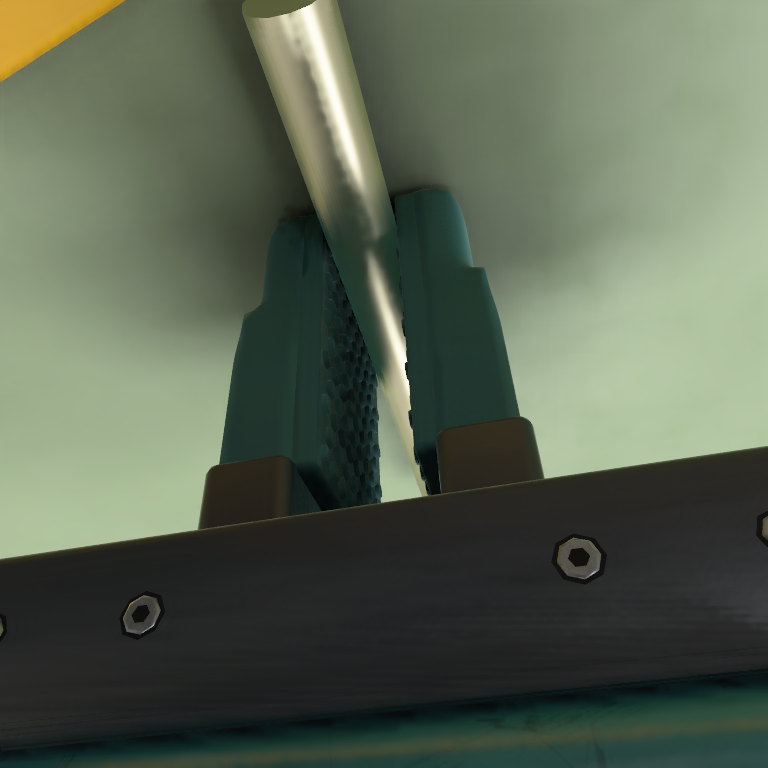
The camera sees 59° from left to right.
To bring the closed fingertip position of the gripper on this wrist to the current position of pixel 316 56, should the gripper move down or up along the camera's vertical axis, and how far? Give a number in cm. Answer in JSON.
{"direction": "up", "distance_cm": 2.2}

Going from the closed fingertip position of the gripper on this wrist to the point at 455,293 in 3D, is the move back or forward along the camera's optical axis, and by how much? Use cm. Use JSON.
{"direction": "back", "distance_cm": 3.4}

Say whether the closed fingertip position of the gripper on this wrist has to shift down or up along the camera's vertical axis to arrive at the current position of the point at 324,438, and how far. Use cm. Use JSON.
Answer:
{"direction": "down", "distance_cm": 2.7}

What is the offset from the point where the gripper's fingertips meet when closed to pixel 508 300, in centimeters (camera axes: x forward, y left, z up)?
(0.5, -2.5, -0.3)

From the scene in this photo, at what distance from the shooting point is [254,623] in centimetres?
6.5

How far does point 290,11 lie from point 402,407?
8.0cm

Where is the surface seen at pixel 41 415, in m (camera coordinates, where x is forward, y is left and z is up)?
(0.159, 0.081, -0.007)

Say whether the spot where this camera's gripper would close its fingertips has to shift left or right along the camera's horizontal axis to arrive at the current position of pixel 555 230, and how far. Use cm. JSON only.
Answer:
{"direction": "right", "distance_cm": 3.1}

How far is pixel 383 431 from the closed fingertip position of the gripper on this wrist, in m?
0.049

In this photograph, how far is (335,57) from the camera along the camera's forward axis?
0.284 feet

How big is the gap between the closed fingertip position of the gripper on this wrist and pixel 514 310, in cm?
2.8

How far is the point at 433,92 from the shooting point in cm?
10.1

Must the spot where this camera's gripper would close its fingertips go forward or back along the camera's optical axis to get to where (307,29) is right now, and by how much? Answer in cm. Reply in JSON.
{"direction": "back", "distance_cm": 4.7}

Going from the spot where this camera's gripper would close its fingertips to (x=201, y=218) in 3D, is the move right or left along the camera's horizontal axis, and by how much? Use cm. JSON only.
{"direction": "left", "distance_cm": 3.2}

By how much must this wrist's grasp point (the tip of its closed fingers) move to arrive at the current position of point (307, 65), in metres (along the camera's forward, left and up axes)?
(-0.045, 0.010, 0.021)

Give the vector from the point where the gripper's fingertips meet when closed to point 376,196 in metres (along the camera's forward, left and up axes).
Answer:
(-0.027, 0.001, 0.009)

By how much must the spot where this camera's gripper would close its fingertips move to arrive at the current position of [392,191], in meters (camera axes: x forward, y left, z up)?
(-0.016, -0.002, 0.013)

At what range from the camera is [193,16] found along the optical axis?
9.2 cm
